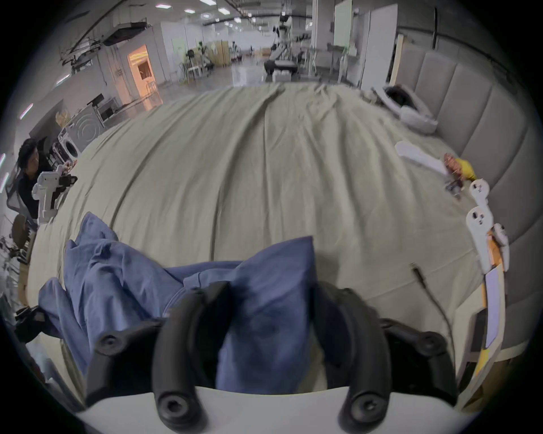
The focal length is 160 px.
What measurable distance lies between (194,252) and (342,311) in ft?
0.479

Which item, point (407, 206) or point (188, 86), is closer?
point (407, 206)

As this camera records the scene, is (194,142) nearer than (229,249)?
No

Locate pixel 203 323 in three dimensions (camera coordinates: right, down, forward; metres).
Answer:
(-0.040, 0.063, 0.077)

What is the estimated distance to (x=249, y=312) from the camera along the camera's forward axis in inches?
5.22

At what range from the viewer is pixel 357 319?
70mm

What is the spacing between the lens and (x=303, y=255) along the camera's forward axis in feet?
0.504

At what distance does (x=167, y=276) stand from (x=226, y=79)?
4260mm

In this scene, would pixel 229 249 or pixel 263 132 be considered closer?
pixel 229 249

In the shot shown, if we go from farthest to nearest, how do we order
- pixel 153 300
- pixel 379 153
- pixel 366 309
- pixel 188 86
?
pixel 188 86 → pixel 379 153 → pixel 153 300 → pixel 366 309

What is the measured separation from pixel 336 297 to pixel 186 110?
22.85 inches

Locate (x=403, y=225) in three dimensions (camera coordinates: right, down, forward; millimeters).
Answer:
(168, 11, 160)

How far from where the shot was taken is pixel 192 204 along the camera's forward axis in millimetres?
187

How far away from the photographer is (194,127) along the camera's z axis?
1.001ft

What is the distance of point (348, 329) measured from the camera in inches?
2.61

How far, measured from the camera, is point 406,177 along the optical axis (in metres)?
0.203

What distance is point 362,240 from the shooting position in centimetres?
15.5

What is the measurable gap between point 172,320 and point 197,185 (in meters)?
0.176

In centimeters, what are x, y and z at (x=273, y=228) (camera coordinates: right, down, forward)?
(0.2, 1.1, 16.7)

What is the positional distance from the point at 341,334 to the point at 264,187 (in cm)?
17.1

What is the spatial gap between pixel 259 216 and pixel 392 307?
17.4cm

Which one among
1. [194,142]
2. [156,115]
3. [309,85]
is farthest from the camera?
[309,85]

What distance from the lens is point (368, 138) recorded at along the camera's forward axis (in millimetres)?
258
